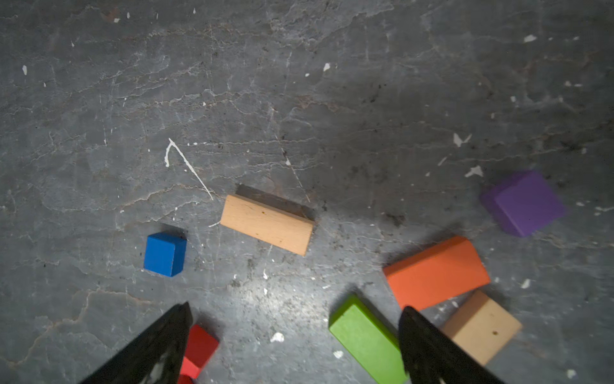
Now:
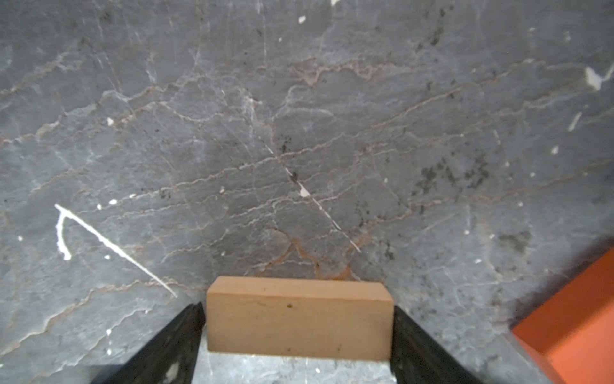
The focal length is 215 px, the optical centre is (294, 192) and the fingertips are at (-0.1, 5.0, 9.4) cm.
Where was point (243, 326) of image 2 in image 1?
[239, 215]
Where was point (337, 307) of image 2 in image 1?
[287, 220]
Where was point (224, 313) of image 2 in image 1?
[232, 207]
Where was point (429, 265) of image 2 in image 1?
[344, 219]
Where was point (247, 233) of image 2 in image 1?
[255, 176]
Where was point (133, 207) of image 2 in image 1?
[204, 148]
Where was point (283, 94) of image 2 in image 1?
[289, 110]
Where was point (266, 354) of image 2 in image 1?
[247, 234]
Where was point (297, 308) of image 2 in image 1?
[266, 214]
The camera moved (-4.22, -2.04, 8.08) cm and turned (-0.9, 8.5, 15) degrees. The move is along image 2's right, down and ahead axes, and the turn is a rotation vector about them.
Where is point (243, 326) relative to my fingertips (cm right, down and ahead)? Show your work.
Same point in image 1: (239, 215)
Lens distortion: small
With the camera's turn undone = (239, 215) rotated by (0.9, -8.5, -15) degrees = (212, 231)
Shift in y = 231 - 326 = -95 px
Pixels from centre = 231 - 192 = 39 px
Depth = (focal length * move down - pixels from centre * move ahead) / shift = (215 * (-2.04) - 39 * 8.08) / (-95) = (-438.6 - 315.12) / (-95) = -753.72 / (-95) = 7.9 cm
Right of the camera ~ -1.9 cm
Down from the camera ~ 4.6 cm
From the fingertips = (right, down, depth) - fingertips = (-1.9, 4.6, 7.9) - (-0.1, 5.0, 9.4) = (-1.8, -0.4, -1.5) cm
Is that point where the fingertips would close? maybe
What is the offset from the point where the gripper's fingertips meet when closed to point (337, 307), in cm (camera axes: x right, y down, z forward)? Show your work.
Same point in image 1: (287, 220)
Lens distortion: small
With the camera's turn undone = (287, 220) rotated by (0.9, -8.5, -15) degrees = (262, 222)
Shift in y = 222 - 307 = -85 px
Pixels from centre = 222 - 192 = 30 px
Depth = (focal length * move down - pixels from centre * move ahead) / shift = (215 * (-2.04) - 30 * 8.08) / (-85) = (-438.6 - 242.4) / (-85) = -681 / (-85) = 8.0 cm
Right of the camera ~ 1.6 cm
Down from the camera ~ 4.0 cm
From the fingertips = (right, down, depth) - fingertips = (1.6, 4.0, 8.0) - (-0.1, 5.0, 9.4) = (1.7, -1.0, -1.4) cm
Is that point where the fingertips would close? maybe
